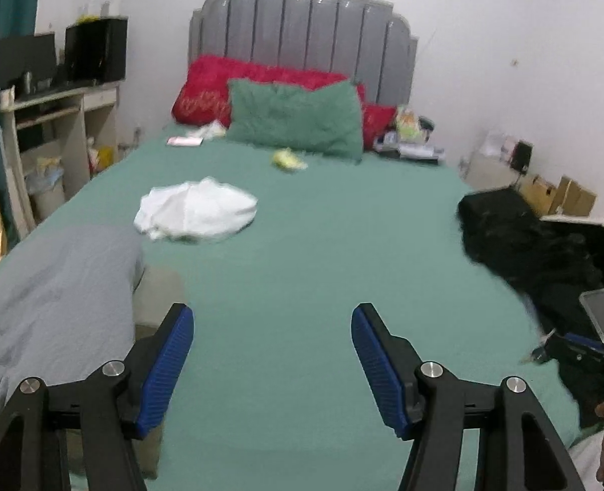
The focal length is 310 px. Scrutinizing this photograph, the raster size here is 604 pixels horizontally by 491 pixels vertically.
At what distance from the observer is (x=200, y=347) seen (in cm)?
41.1

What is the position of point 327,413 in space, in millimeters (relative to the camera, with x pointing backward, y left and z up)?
(-350, -36, -211)

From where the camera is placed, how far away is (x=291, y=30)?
1581 mm

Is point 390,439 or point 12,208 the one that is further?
point 12,208

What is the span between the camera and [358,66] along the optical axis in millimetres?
1733

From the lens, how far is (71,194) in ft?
5.17

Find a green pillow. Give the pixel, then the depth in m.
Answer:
[296,120], 1.258 m

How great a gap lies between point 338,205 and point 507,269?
0.50 m

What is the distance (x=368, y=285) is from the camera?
586mm

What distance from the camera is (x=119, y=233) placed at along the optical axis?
0.39m

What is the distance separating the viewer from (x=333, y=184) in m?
1.01

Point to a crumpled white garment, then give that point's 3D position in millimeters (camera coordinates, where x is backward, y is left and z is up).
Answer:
(196, 210), at (-639, 227, 75)

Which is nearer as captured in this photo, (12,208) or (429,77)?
(12,208)

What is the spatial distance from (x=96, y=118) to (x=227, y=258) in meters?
1.74

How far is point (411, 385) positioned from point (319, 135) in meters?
1.28

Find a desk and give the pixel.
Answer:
(61,120)

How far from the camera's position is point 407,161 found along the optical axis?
4.620 feet

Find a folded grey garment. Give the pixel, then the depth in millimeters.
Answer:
(46,310), 249 millimeters

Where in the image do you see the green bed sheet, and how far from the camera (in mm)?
(327, 280), 583 mm

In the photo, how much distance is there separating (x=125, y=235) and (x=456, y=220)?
36.32 inches

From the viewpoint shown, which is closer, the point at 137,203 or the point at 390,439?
the point at 390,439

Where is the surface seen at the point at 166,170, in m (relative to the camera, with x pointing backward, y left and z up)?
(-0.933, 0.447, 0.246)
